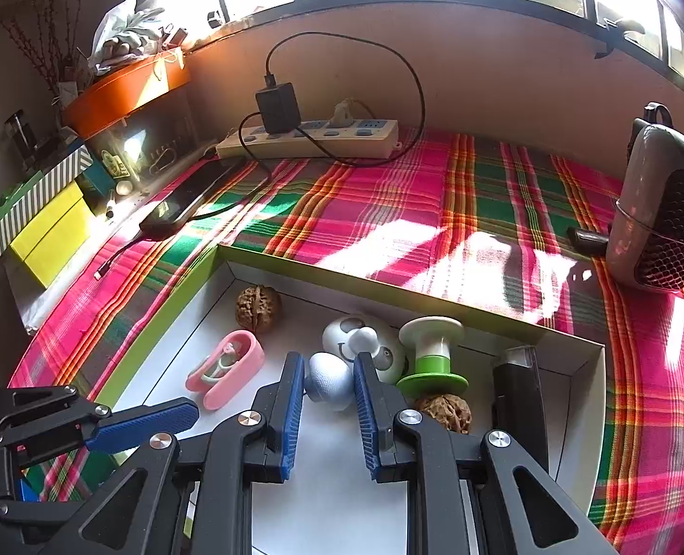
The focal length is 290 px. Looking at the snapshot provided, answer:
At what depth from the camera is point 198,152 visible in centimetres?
46.4

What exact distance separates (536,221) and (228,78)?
1.674ft

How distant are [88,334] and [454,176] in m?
0.397

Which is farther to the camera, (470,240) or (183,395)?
(470,240)

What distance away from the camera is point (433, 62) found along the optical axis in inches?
11.82

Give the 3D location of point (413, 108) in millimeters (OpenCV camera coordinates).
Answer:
(105, -241, 362)

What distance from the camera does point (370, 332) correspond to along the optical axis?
0.135 m

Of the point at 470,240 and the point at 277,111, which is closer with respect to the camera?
the point at 470,240

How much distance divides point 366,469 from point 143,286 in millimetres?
239

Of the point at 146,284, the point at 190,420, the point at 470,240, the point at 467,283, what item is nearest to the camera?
the point at 190,420

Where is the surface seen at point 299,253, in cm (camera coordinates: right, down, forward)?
(-3.2, -1.8, 22.0)

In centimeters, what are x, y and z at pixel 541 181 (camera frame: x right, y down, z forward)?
(22.6, -10.9, 26.2)

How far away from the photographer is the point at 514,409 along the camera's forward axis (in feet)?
0.330

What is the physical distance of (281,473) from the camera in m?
0.063

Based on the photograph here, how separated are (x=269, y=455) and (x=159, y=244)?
0.276 meters

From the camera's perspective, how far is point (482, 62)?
0.271 m

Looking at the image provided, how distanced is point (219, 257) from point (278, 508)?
6.30 inches

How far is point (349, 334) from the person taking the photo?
0.141 meters

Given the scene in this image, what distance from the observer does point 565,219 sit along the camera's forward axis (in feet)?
0.712

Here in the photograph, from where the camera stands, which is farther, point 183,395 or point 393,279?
point 393,279

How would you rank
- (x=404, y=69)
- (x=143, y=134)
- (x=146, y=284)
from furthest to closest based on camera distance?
(x=143, y=134)
(x=404, y=69)
(x=146, y=284)

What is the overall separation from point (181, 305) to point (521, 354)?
0.194 m

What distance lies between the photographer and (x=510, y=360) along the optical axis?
11.5 cm
